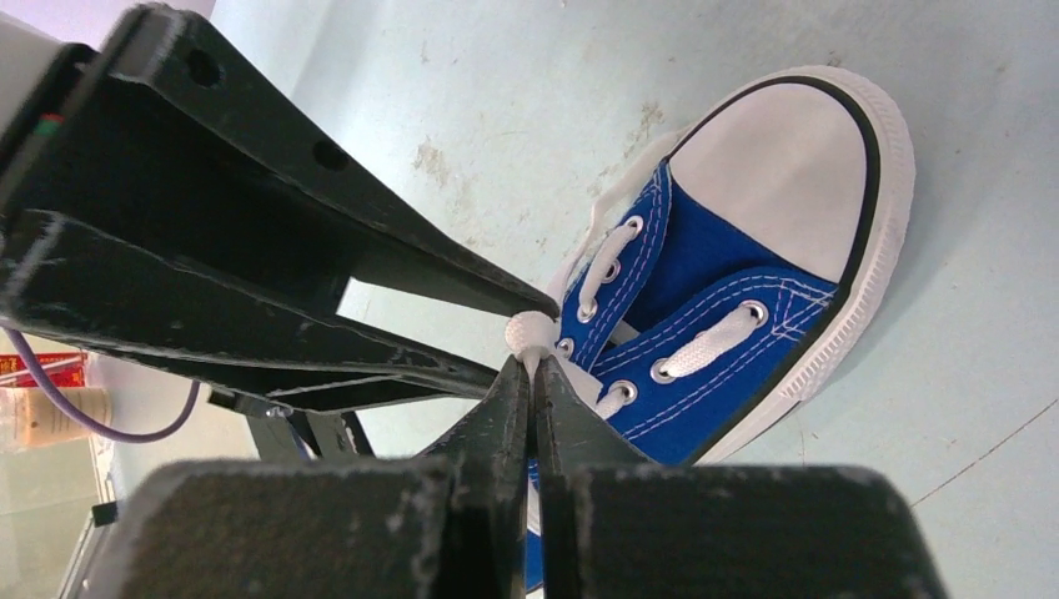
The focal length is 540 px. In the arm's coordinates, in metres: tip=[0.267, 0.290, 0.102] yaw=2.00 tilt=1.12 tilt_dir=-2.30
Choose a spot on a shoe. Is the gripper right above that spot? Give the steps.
Shoe: pixel (722, 298)
Spot straight below the gripper: (610, 360)
Gap right in the image ≈ 0.034 m
Gap up in the image ≈ 0.020 m
Image right, in the arm's axes = (cos(yaw), sin(yaw)) = (cos(2.00), sin(2.00)) = (-0.416, 0.909)
Image up, in the arm's axes = (-sin(yaw), cos(yaw)) = (-0.909, -0.416)
Move = gap right * image right + gap up * image up = 0.034 * (-0.416, 0.909) + 0.020 * (-0.909, -0.416) = (-0.032, 0.023) m
Goal = tip + move = (0.267, 0.290) + (-0.032, 0.023) = (0.235, 0.313) m
Distance to move = sqrt((-0.032)^2 + 0.023^2) = 0.039 m
Lined up (within 0.02 m)? 0.039 >= 0.02, so no
